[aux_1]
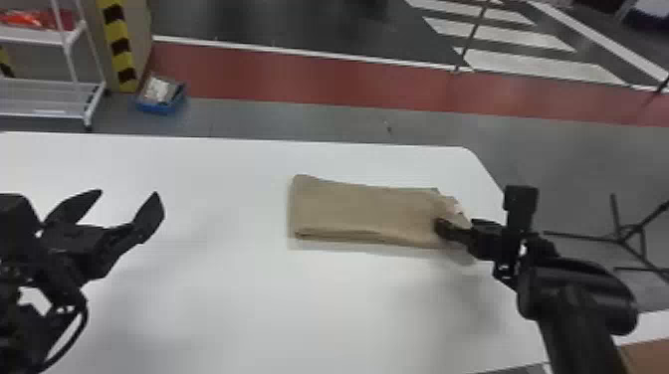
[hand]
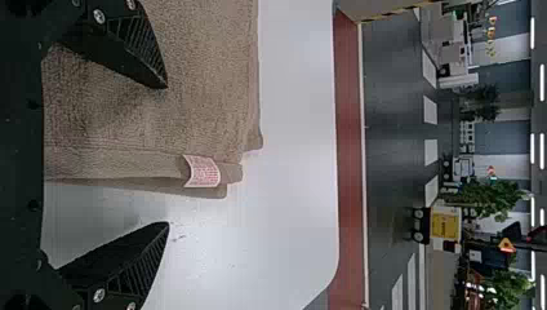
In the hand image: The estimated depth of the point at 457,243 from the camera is 4.26 m.
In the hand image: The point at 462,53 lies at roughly 6.91 m from the camera.
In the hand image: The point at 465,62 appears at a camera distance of 7.28 m.
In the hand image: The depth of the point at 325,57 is 0.40 m.
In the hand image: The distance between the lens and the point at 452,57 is 6.88 m.
